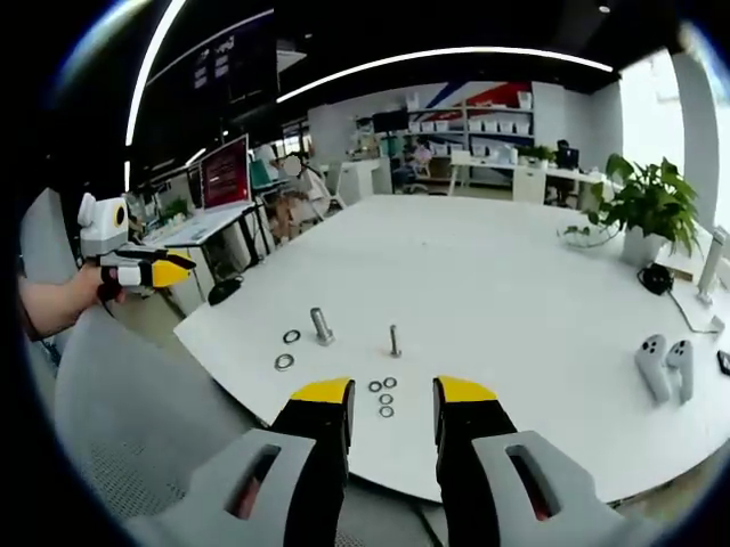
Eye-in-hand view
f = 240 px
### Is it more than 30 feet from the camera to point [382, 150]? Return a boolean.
False

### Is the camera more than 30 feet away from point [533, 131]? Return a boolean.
False

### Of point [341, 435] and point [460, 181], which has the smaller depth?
Point [341, 435].

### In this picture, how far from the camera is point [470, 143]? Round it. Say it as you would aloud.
Fifteen feet.

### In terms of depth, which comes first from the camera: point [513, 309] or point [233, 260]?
Point [513, 309].

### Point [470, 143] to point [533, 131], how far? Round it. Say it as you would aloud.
Five feet.

